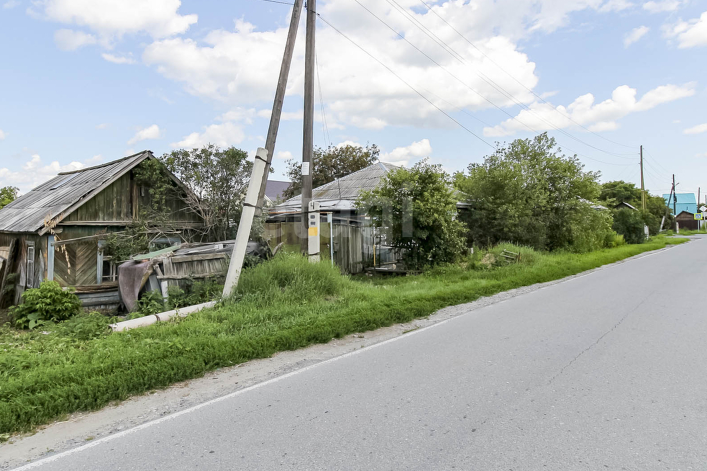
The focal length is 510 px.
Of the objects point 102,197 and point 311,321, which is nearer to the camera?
point 311,321

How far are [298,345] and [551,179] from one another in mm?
21686

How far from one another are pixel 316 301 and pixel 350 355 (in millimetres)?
3144

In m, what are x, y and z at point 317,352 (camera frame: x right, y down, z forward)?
(-0.52, 1.65, 7.29)

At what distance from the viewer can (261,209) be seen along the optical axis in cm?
1343

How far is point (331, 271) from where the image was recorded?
1131cm

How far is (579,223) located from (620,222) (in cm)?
1864

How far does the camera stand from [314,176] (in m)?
39.3

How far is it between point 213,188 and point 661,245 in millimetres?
35368

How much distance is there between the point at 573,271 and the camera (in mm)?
19010

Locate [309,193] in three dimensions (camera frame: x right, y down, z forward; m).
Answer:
(-1.14, -1.07, 12.87)

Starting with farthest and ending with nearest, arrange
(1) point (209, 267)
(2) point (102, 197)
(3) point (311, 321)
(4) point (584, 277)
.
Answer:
(4) point (584, 277) > (2) point (102, 197) > (1) point (209, 267) > (3) point (311, 321)

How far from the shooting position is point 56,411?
4.95 m

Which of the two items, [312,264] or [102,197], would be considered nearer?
[312,264]

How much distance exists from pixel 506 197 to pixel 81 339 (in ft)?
61.9

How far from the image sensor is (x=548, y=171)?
83.3 feet

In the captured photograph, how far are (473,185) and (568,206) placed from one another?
571cm

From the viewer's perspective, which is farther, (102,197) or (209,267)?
(102,197)

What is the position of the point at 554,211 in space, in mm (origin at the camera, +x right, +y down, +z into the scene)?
(10061, -1225, 25954)

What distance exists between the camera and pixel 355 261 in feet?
55.4

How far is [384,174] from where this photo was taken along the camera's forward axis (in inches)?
928

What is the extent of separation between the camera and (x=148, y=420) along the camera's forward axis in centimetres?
485

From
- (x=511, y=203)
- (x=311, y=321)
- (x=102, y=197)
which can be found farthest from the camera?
(x=511, y=203)
